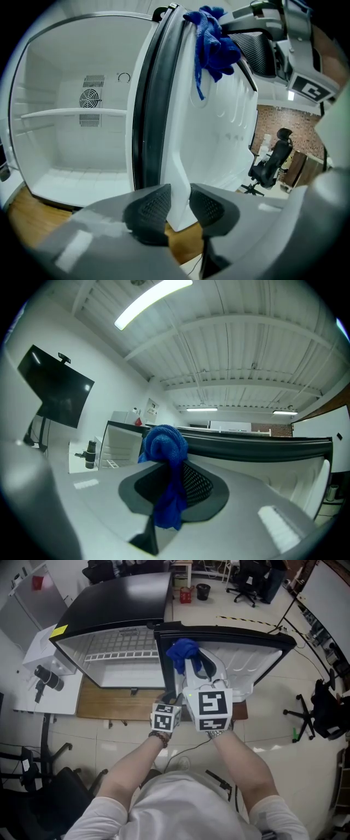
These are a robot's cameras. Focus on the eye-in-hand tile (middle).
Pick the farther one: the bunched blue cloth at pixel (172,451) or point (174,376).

point (174,376)

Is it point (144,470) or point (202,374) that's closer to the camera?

point (144,470)

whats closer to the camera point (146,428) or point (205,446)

point (205,446)

